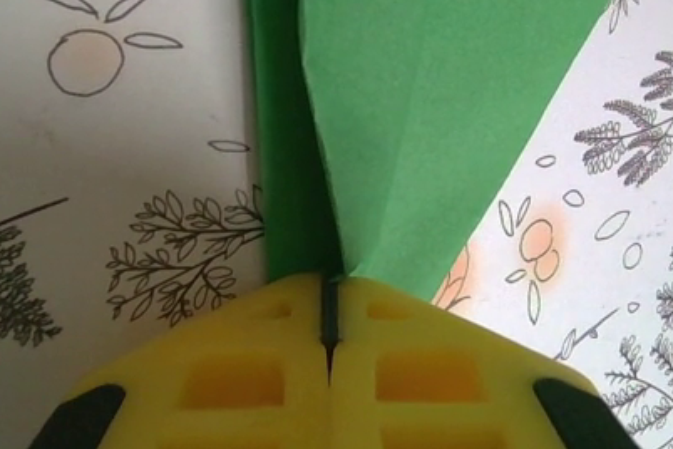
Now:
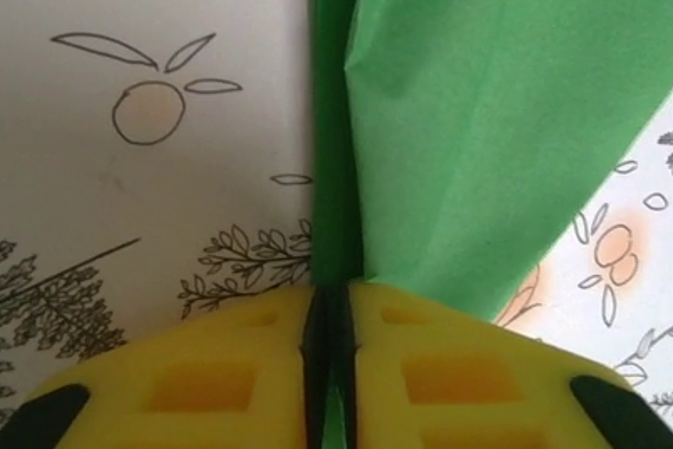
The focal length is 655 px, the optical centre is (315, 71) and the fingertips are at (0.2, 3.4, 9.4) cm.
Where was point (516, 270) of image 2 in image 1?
[447, 257]
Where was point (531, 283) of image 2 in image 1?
[461, 274]
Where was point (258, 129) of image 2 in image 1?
[195, 92]
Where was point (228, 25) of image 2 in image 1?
out of view
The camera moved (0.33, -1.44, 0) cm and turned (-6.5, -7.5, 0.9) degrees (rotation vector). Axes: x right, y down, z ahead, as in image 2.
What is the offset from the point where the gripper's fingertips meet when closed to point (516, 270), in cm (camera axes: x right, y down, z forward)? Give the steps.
Same point in image 1: (447, 257)
Lens distortion: small
Corrected for the turn = (447, 257) rotated by (6.5, 7.5, -0.9) degrees = (537, 181)
Disparity in y = 181 − 270 = -89 px
Pixels from centre = 181 − 71 = 110 px
Depth = (focal length × move down − pixels from centre × move ahead) / disparity = (655 × (-1.44) − 110 × 0) / (-89) = (-943.2 − 0) / (-89) = -943.2 / (-89) = 10.6 cm
Right of the camera = (x − centre x) × depth / focal length = (516 − 315) × 10.6 / 655 = 3.3 cm
Down from the camera = (y − centre y) × depth / focal length = (270 − 71) × 10.6 / 655 = 3.2 cm
Offset = (right, down, depth) − fingertips = (3.3, 3.2, 10.6) − (0.2, 3.4, 9.4) = (3.1, -0.2, 1.2) cm
Is that point where the fingertips would close? maybe
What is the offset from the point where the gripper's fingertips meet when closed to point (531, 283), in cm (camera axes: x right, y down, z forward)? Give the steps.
Same point in image 1: (461, 274)
Lens distortion: small
Corrected for the turn = (461, 274) rotated by (6.5, 7.5, -0.9) degrees = (551, 198)
Disparity in y = 198 − 283 = -85 px
Pixels from centre = 198 − 71 = 127 px
Depth = (focal length × move down − pixels from centre × move ahead) / disparity = (655 × (-1.44) − 127 × 0) / (-85) = (-943.2 − 0) / (-85) = -943.2 / (-85) = 11.1 cm
Right of the camera = (x − centre x) × depth / focal length = (531 − 315) × 11.1 / 655 = 3.7 cm
Down from the camera = (y − centre y) × depth / focal length = (283 − 71) × 11.1 / 655 = 3.6 cm
Offset = (right, down, depth) − fingertips = (3.7, 3.6, 11.1) − (0.2, 3.4, 9.4) = (3.5, 0.2, 1.7) cm
Is that point where the fingertips would close? maybe
